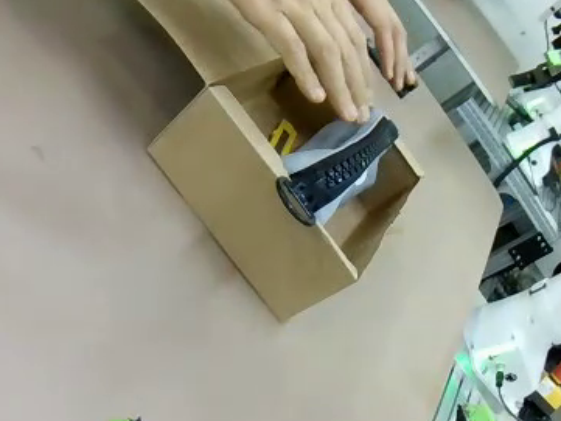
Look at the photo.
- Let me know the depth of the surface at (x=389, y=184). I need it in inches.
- 24.2 inches
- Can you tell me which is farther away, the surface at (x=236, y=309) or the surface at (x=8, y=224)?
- the surface at (x=236, y=309)
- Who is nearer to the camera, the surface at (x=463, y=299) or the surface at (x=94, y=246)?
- the surface at (x=94, y=246)
